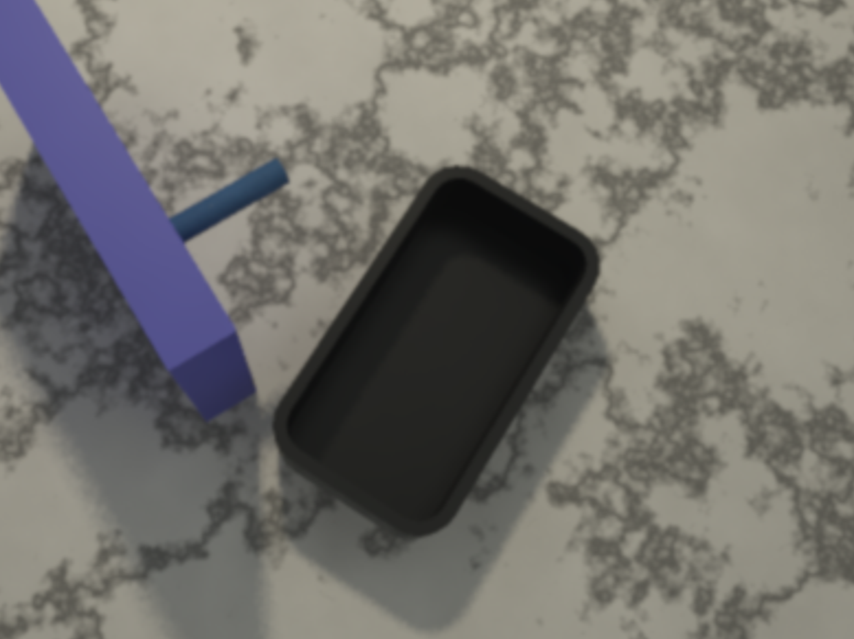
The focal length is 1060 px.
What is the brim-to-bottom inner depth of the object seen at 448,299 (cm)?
3.1
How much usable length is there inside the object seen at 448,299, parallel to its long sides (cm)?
11.7
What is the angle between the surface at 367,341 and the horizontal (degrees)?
0
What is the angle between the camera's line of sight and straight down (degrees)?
15
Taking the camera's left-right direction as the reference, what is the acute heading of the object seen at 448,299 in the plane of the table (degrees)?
58
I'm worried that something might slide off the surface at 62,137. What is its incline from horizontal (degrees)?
0
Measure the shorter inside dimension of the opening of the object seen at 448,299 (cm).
6.2
